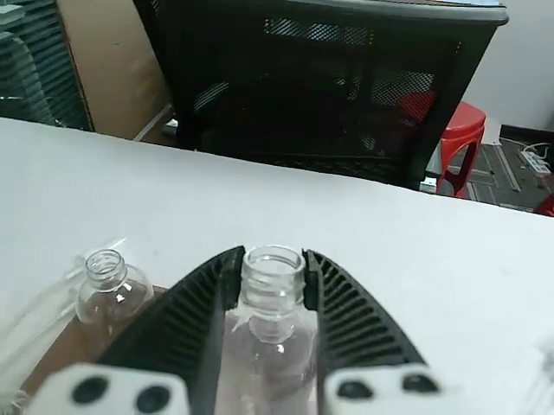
Query: Is the standing bottles at <108, 278> less than 10 cm away from where the picture was taken?
Result: no
Query: Based on this photo, what's the distance between the point at <273, 162> and the standing bottles at <108, 278> in centimeters?
Result: ~46.9 cm
Query: How far back from the lens is the point at <16, 305> in centimeters?
Result: ~31.3 cm
